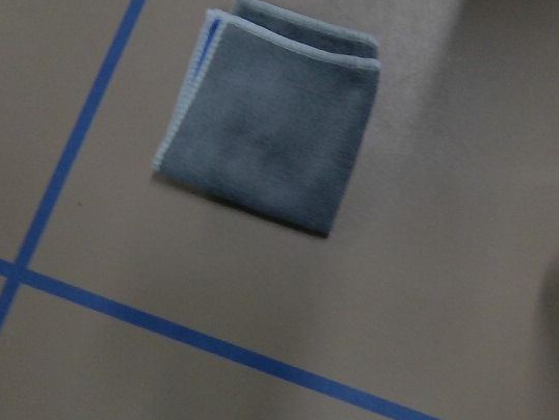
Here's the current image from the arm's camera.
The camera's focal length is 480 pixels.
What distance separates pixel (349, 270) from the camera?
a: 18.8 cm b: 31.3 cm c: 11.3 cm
b
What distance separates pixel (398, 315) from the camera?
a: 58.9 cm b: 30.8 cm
b
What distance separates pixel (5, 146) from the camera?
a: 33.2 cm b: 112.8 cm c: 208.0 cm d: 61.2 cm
a
